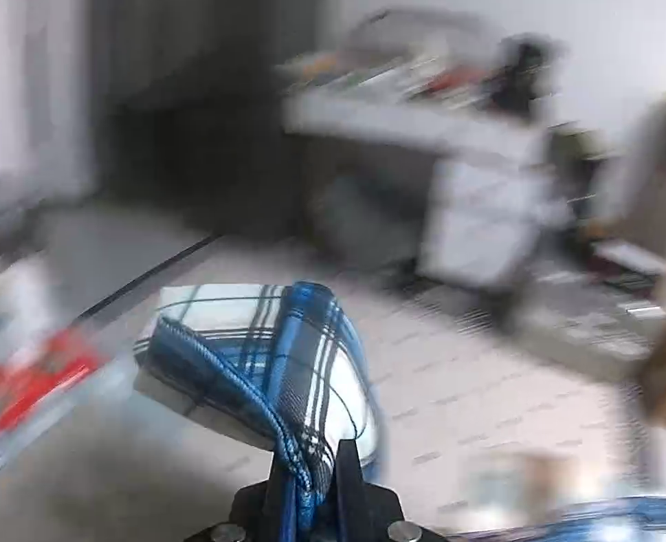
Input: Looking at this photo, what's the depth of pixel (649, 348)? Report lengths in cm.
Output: 118.7 cm
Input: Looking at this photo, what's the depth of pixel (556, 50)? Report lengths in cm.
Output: 150.2 cm
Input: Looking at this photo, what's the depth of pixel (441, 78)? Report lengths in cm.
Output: 174.6 cm
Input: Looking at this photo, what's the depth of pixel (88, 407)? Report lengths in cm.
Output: 38.1 cm
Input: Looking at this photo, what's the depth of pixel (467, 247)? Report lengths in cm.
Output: 153.2 cm
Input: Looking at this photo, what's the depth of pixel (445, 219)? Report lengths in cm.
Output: 153.0 cm
